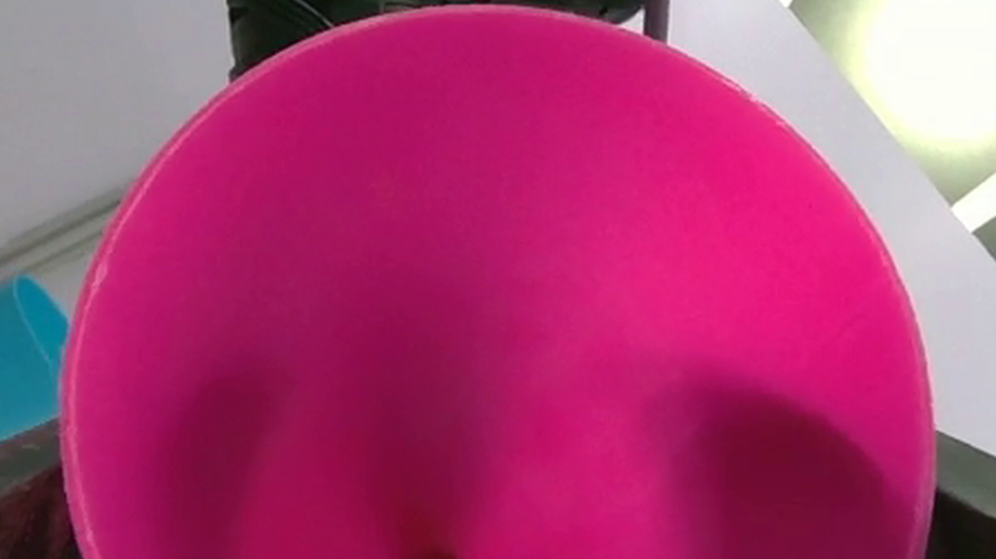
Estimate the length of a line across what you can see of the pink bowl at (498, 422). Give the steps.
Physical size ≈ 7.5 cm
Edge pixels: (65, 379), (926, 379)
Size in pixels = 926 - 65 = 861 px
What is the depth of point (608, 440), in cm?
9.6
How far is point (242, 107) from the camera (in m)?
0.079
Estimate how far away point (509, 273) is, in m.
0.096
